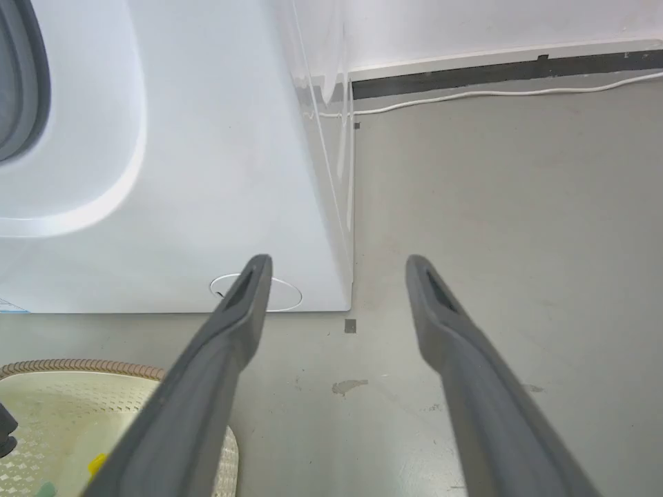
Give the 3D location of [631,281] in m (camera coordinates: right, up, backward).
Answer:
(0.406, -0.044, -0.448)

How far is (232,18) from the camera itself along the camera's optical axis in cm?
16.2

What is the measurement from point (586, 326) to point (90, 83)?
571mm

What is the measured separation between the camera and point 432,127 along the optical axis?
67.9cm

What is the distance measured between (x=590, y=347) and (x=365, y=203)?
0.383 m

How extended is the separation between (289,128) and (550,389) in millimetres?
418

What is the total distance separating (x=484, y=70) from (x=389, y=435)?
2.323 feet

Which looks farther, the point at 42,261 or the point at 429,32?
the point at 429,32

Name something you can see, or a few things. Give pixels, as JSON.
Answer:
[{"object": "white cable", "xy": [510, 93]}]

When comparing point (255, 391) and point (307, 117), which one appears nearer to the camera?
point (307, 117)

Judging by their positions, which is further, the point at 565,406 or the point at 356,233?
the point at 356,233

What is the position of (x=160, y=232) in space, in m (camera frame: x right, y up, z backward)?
(-0.164, 0.016, -0.321)

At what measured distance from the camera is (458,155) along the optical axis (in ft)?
2.057

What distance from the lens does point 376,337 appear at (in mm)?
471

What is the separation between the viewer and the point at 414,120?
2.300 feet

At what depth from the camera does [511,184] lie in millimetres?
570

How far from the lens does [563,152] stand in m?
0.586

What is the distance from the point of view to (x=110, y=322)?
1.791 ft
